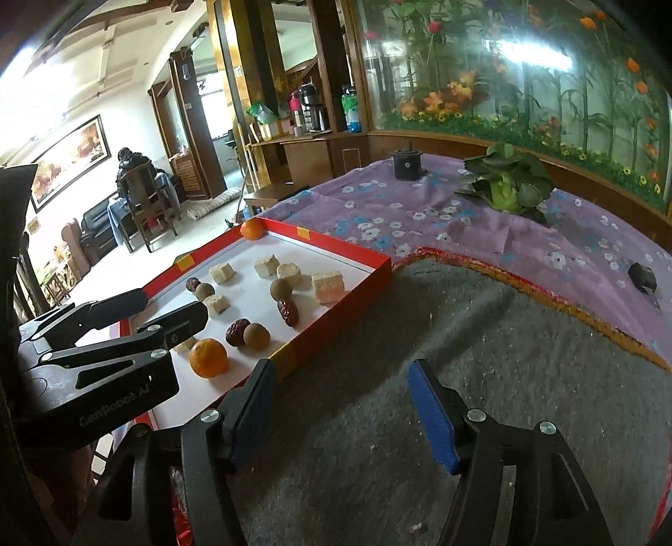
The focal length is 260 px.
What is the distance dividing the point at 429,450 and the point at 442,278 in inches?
6.54

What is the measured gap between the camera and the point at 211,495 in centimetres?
4.2

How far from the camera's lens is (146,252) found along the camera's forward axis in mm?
2400

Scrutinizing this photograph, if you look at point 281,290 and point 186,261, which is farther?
point 186,261

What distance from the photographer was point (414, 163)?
1.540 feet

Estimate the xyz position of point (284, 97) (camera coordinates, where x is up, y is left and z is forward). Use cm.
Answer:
(165.9, 44.3, 162.2)

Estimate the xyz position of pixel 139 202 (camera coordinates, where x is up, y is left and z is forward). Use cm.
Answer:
(106.8, 221.0, 209.1)

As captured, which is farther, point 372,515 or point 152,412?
point 152,412

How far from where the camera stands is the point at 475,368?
17.4 centimetres

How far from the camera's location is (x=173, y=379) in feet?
0.271

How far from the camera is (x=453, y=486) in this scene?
115 millimetres

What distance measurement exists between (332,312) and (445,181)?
441 millimetres

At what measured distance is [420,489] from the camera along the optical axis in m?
0.119

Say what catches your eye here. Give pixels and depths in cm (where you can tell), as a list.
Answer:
- tray (336,294)
- grey mat (483,357): 17.9 cm

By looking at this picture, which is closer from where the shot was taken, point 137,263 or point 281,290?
point 281,290

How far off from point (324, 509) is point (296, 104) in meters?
2.141

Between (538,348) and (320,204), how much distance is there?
1.337 feet

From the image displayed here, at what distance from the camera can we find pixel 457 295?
229 millimetres
